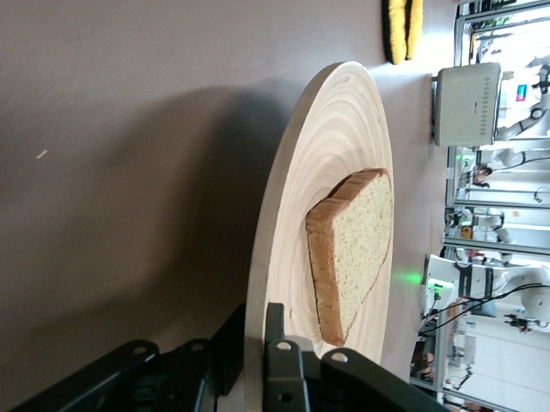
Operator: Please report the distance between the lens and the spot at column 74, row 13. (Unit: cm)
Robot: 13.2 centimetres
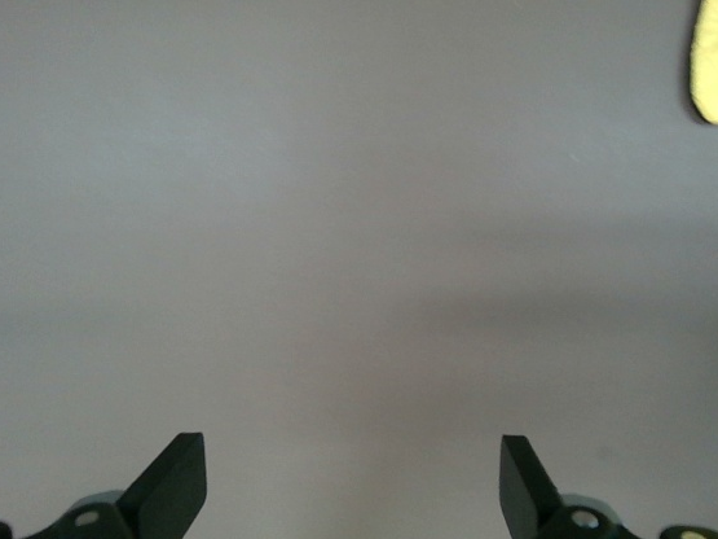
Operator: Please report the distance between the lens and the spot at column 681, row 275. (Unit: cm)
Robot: 58.9 centimetres
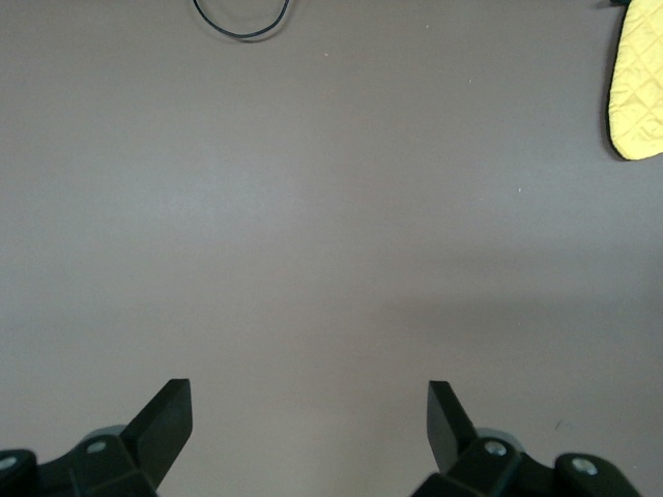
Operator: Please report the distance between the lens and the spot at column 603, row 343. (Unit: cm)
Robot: 62.1 centimetres
